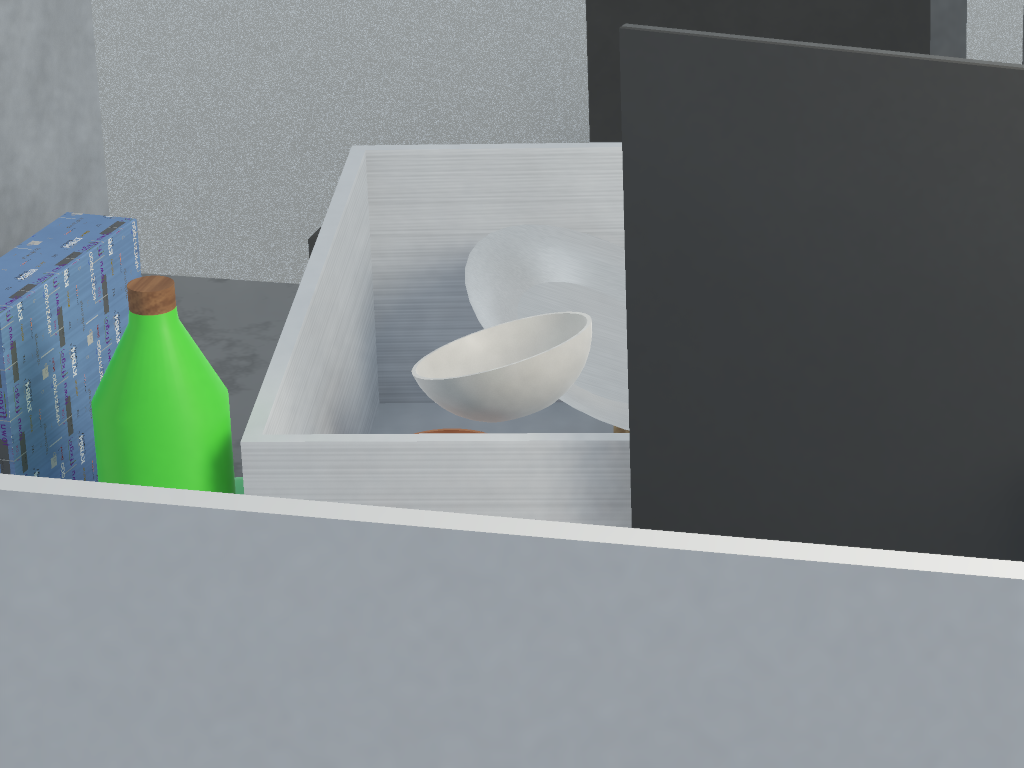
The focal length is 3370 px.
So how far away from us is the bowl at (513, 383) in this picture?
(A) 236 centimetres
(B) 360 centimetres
A
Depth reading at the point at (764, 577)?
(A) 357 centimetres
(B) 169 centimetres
B
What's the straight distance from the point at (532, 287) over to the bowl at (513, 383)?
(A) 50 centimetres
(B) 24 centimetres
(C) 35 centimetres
B
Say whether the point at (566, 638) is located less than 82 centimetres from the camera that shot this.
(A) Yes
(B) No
B
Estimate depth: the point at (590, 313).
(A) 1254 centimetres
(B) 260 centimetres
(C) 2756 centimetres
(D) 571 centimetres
B
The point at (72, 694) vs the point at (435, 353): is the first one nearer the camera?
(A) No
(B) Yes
B
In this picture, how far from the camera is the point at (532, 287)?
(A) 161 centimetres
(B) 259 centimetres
B
